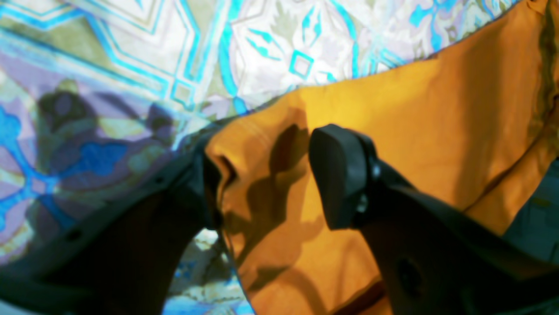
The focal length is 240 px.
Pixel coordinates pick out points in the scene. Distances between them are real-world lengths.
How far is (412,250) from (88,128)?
0.381 ft

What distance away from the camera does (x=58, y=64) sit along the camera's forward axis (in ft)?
0.25

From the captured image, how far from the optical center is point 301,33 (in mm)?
119

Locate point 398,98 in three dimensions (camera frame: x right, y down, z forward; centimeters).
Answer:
(7.4, -4.0, 15.2)

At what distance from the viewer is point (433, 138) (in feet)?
0.60

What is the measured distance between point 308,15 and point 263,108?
0.05 meters

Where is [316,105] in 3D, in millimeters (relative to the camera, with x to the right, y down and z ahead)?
(17, -28, 123)

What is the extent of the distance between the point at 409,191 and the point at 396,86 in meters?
0.10

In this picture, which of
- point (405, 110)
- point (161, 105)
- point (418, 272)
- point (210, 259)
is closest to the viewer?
point (418, 272)

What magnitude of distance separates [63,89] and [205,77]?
48mm

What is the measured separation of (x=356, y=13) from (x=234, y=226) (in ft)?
0.44

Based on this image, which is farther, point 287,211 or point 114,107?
point 287,211

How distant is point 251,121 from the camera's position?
0.11m

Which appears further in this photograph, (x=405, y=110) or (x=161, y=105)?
(x=405, y=110)

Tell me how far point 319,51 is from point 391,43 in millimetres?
61

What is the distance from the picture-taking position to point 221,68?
10.2 cm

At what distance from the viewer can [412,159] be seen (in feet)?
0.57

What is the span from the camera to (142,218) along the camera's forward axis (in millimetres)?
67

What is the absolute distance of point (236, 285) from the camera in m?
0.13

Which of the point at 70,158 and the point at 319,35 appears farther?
the point at 319,35

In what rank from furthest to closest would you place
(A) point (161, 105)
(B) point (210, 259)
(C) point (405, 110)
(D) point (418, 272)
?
(C) point (405, 110) > (B) point (210, 259) > (A) point (161, 105) > (D) point (418, 272)

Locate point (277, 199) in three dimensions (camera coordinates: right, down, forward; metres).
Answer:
(-0.003, 0.020, 0.118)

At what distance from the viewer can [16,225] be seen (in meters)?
0.08
